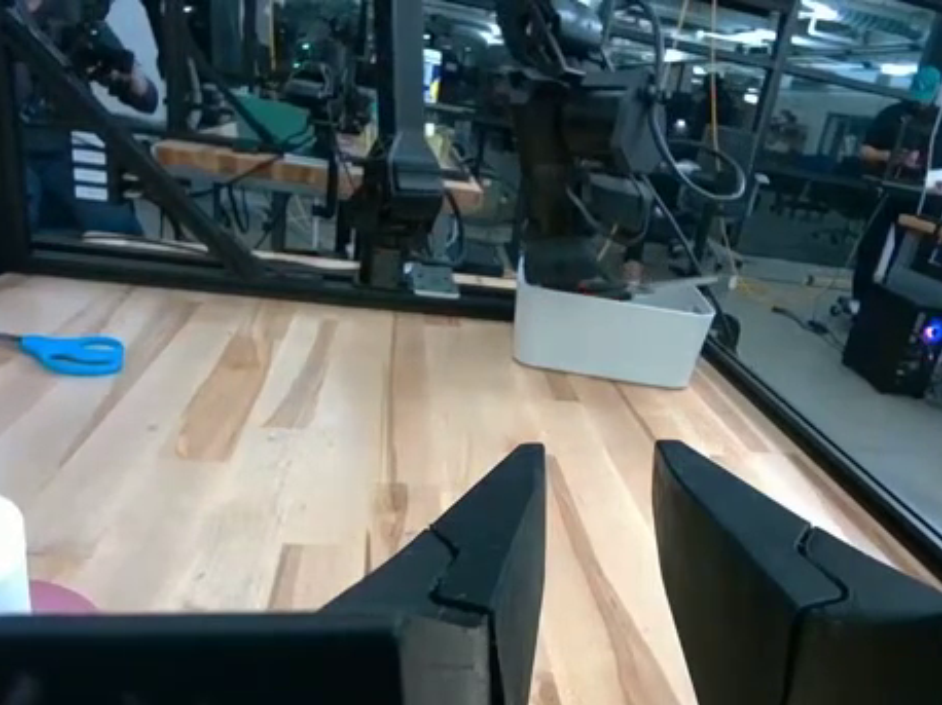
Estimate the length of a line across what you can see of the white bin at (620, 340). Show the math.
Physical size ≈ 18.3 cm
Opposite edges: (515, 317), (705, 340)
Apparent size = sqrt((705 - 515)^2 + (340 - 317)^2) = 191 px
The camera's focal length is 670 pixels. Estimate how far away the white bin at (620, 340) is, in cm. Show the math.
Distance from the camera = focal length * physical size / apparent size = 670 * 18.3 / 191 = 64.2 cm
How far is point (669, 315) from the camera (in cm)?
62.9
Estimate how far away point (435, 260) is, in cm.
81.3
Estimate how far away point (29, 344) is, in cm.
51.7
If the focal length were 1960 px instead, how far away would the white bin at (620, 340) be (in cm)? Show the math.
Distance from the camera = focal length * physical size / apparent size = 1960 * 18.3 / 191 = 187.8 cm
